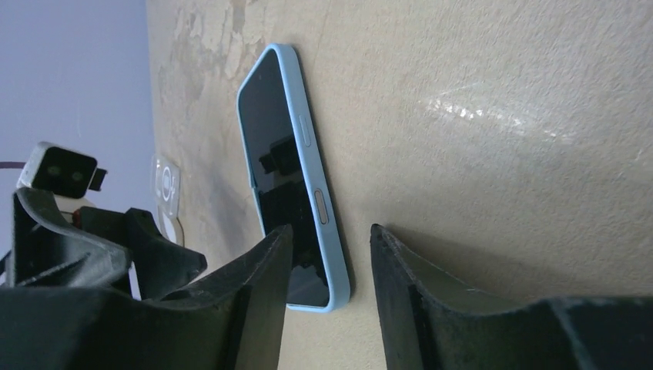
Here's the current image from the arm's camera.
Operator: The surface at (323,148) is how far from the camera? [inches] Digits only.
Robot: 7.0
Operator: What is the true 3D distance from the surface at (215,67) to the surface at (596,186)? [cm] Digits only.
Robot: 29.5
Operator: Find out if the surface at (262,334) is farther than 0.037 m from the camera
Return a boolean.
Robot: true
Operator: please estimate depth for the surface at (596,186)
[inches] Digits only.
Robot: 3.3
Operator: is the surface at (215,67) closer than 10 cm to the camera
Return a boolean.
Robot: false
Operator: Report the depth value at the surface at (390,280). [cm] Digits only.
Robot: 9.3
